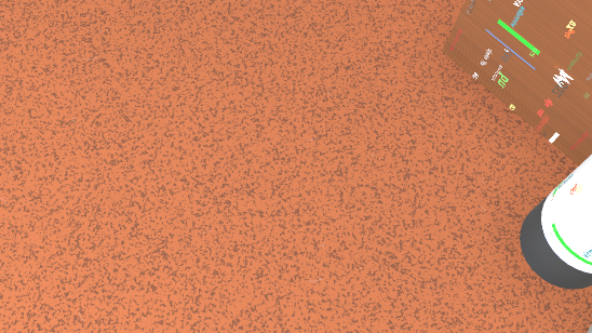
Q: What is the true 3D distance from the surface at [39, 163] to the surface at [344, 157]?
A: ~20.7 cm.
Q: What is the distance between the surface at [223, 40] and the surface at [506, 41], measured point to point?
A: ~19.6 cm.
Q: Please report the distance between the lens and the surface at [223, 40].
A: ~54.8 cm.
Q: Depth reading at the surface at [344, 157]?
A: ~51.9 cm.
